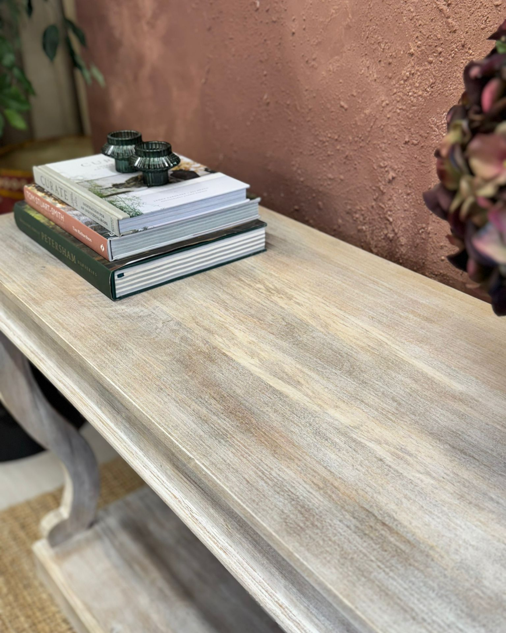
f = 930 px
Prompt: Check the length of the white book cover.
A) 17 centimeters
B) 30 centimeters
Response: B)

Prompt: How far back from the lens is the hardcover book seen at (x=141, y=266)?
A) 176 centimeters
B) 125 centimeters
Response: B)

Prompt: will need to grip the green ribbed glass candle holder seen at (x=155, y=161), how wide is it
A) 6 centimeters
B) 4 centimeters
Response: A)

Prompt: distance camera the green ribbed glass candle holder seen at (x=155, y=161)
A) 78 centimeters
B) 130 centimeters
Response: B)

